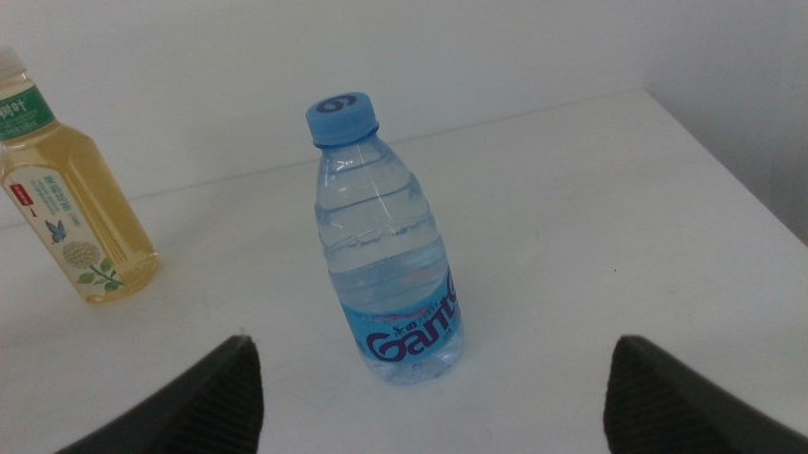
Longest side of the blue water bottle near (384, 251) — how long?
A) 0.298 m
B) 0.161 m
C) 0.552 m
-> B) 0.161 m
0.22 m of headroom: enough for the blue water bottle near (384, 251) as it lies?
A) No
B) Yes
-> B) Yes
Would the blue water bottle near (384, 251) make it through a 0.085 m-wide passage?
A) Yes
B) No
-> A) Yes
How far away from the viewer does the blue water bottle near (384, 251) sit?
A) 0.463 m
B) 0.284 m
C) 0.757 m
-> B) 0.284 m
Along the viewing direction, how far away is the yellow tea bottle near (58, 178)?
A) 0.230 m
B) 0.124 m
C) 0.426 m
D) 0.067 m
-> C) 0.426 m
